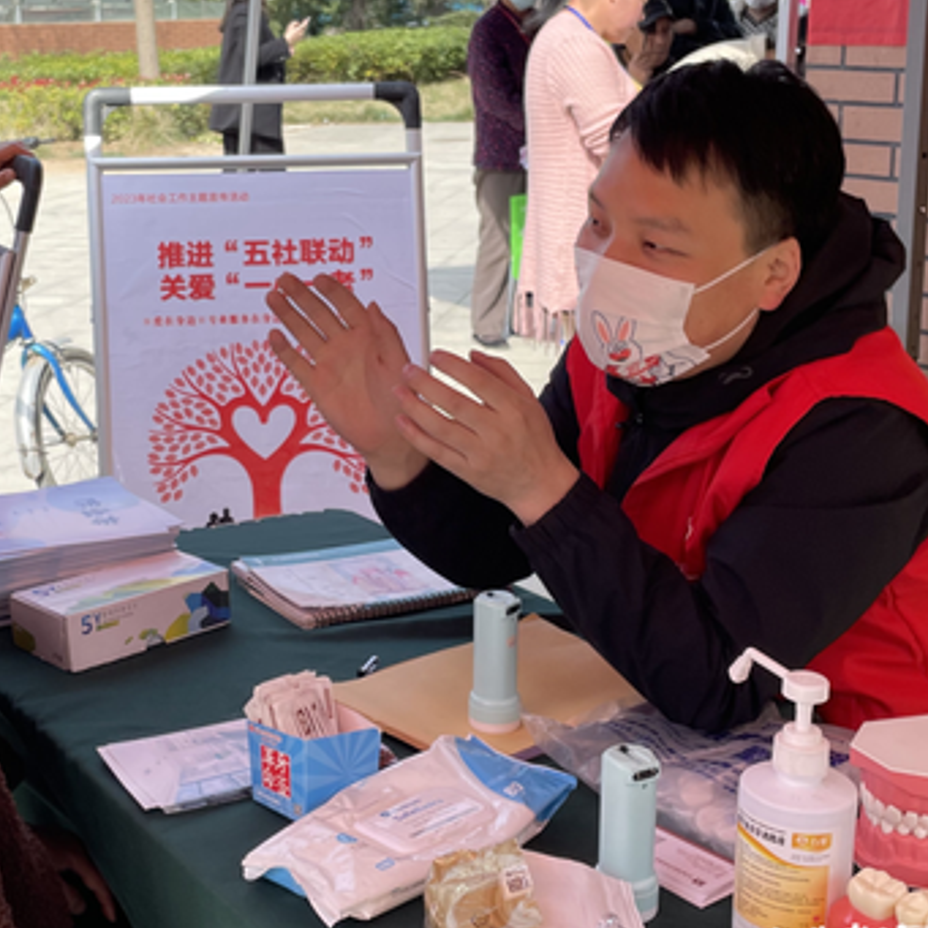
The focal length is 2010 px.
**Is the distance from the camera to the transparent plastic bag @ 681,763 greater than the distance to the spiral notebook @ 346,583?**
nope

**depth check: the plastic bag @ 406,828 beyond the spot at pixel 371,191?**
nope

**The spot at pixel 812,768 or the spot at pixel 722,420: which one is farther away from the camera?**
spot at pixel 722,420

